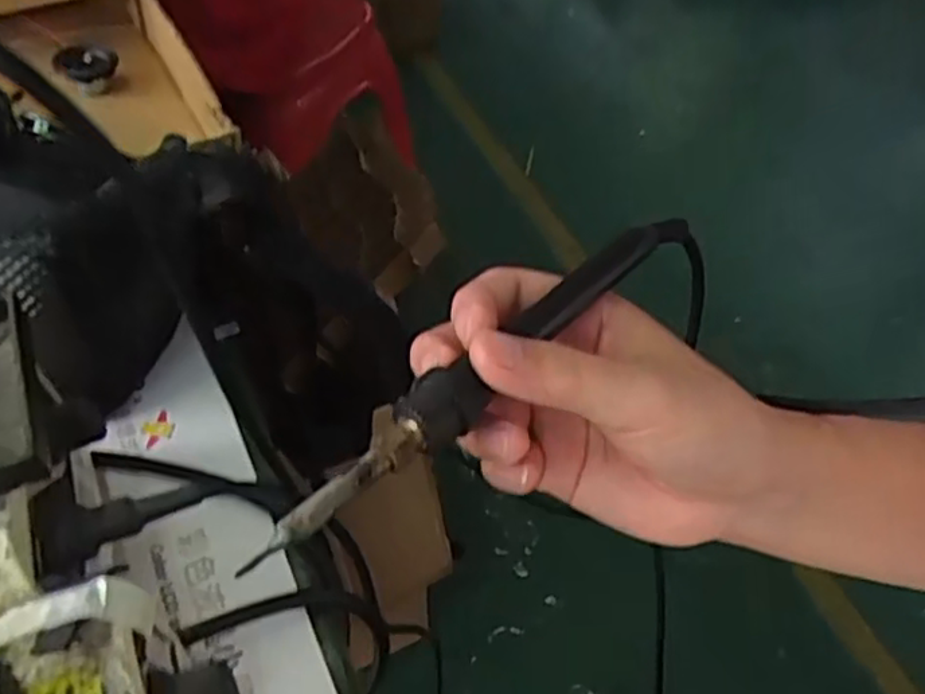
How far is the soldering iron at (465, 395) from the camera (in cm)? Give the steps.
Edge pixels: (238, 571), (698, 335)
Real size across the view: about 17.1 cm
Apparent size = sqrt((698 - 238)^2 + (571 - 335)^2) = 517 px
Focal length: about 830 px
Depth = focal length * real size / apparent size = 830 * 17.1 / 517 = 27.5 cm
